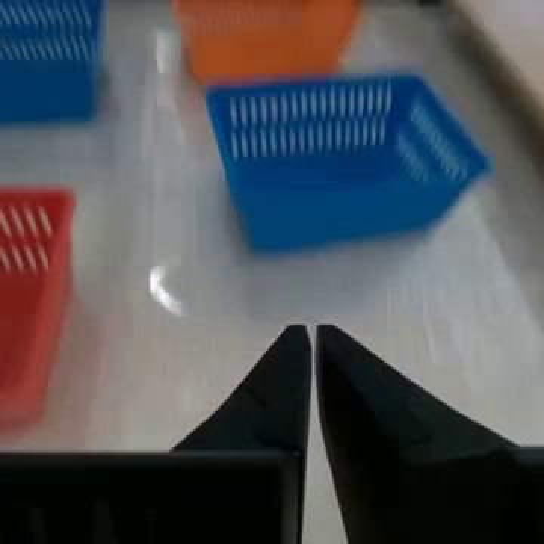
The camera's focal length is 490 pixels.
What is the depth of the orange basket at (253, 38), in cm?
41.0
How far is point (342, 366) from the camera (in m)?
0.083
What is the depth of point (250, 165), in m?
0.353
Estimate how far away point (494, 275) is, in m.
0.303
